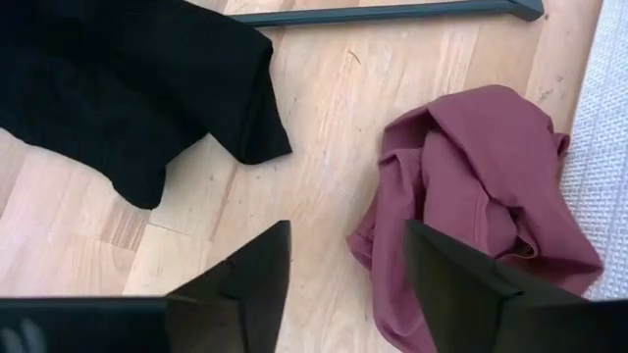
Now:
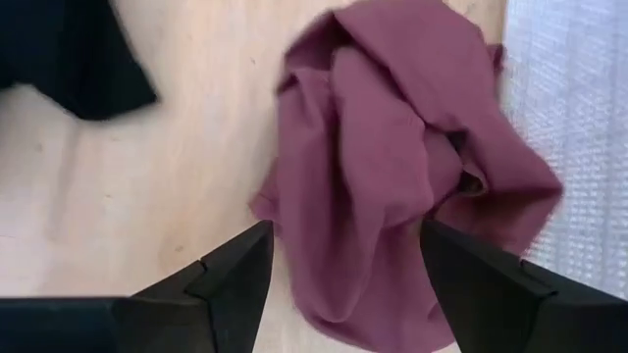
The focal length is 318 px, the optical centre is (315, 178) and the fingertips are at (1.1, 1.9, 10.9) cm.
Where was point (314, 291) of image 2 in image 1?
[390, 310]
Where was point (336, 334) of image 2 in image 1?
[399, 345]
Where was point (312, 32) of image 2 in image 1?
[409, 118]
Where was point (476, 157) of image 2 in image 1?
[529, 228]
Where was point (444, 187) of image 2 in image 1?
[499, 248]
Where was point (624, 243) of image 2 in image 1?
out of view
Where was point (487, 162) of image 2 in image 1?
[538, 233]
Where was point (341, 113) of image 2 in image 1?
[427, 185]
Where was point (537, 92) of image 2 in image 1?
[593, 180]
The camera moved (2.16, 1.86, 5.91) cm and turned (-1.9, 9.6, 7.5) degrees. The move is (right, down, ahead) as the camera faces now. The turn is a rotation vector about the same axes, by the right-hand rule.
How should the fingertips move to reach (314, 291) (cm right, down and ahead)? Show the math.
In image 1: (390, 310)
Lens distortion: small
Corrected for the turn = (390, 310) rotated by (1.9, -9.6, -7.5) degrees = (350, 287)
Disparity in x = 350 − 314 = 36 px
Pixels from centre = 350 − 315 = 35 px
Depth = (focal length × move right − pixels from centre × move ahead) ÷ disparity = (318 × 2.16 − 35 × 5.91) ÷ 36 = (686.88 − 206.85) ÷ 36 = 480.03 ÷ 36 = 13.3 cm
Right of the camera = (x − centre x) × depth ÷ focal length = (314 − 315) × 13.3 ÷ 318 = 0.0 cm
Down from the camera = (y − centre y) × depth ÷ focal length = (291 − 178) × 13.3 ÷ 318 = 4.7 cm
Offset = (right, down, depth) − fingertips = (0.0, 4.7, 13.3) − (1.1, 1.9, 10.9) = (-1.1, 2.8, 2.4) cm
Is that point where the fingertips would close? no
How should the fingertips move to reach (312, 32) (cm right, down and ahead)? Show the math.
In image 1: (409, 118)
Lens distortion: small
Corrected for the turn = (409, 118) rotated by (1.9, -9.6, -7.5) degrees = (345, 101)
Disparity in y = 101 − 32 = 69 px
Pixels from centre = 101 − 178 = -77 px
Depth = (focal length × move down − pixels from centre × move ahead) ÷ disparity = (318 × 1.86 − (-77) × 5.91) ÷ 69 = (591.48 − (-455.07)) ÷ 69 = 1046.55 ÷ 69 = 15.2 cm
Right of the camera = (x − centre x) × depth ÷ focal length = (312 − 315) × 15.2 ÷ 318 = -0.1 cm
Down from the camera = (y − centre y) × depth ÷ focal length = (32 − 178) × 15.2 ÷ 318 = -7.0 cm
Offset = (right, down, depth) − fingertips = (-0.1, -7.0, 15.2) − (1.1, 1.9, 10.9) = (-1.2, -8.9, 4.3) cm
Is that point where the fingertips would close? no
